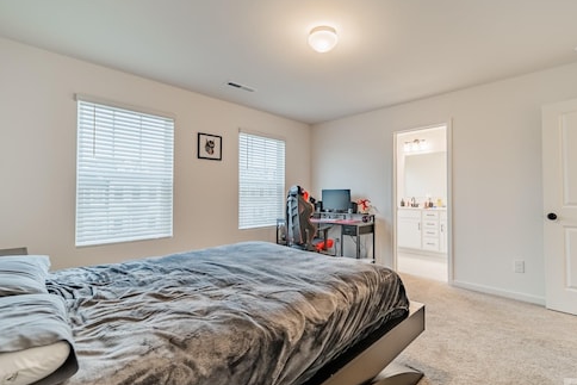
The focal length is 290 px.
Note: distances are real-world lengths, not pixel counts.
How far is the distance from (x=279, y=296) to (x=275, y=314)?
0.18 m

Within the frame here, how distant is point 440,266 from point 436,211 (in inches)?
43.5

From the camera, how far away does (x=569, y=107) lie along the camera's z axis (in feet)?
8.53

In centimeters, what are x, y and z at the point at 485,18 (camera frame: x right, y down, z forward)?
(147, -129, 207)

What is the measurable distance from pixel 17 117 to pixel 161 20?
1578 mm

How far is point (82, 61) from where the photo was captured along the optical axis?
298 cm

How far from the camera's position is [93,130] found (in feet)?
10.1

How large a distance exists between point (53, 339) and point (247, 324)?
0.56 m

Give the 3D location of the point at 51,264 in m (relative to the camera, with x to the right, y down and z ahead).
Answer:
(-2.18, 0.66, 2.81)

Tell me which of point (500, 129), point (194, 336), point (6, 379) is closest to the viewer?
point (6, 379)

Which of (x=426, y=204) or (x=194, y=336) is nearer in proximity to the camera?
(x=194, y=336)

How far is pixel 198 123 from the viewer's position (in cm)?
385

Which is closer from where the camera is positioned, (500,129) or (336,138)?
(500,129)

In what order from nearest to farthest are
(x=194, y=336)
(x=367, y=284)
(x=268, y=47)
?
(x=194, y=336)
(x=367, y=284)
(x=268, y=47)

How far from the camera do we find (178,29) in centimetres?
238

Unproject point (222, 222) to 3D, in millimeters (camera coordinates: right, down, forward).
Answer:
(-904, 417, 4089)

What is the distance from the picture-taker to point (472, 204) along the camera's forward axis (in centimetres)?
339

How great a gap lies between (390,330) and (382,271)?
1.14 feet

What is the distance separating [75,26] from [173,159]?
5.12 ft

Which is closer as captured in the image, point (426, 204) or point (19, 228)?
point (19, 228)

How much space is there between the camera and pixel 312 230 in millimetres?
3709

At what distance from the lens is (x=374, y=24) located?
2201mm

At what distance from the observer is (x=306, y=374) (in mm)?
1176
